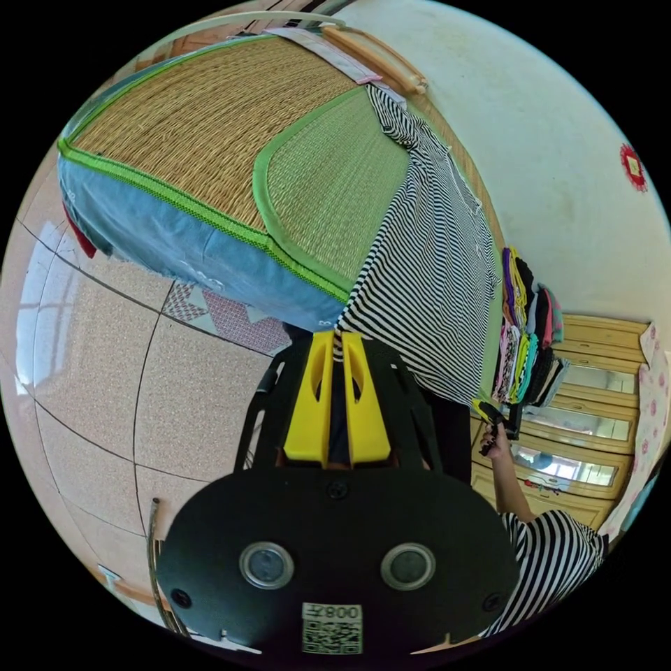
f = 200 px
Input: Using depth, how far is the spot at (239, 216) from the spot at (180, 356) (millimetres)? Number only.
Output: 793
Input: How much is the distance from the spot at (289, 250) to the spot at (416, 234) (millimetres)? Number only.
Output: 306
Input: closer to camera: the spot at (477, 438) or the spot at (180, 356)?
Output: spot at (180, 356)
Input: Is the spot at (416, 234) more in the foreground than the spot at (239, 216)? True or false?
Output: False
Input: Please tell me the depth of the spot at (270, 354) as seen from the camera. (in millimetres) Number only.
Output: 928
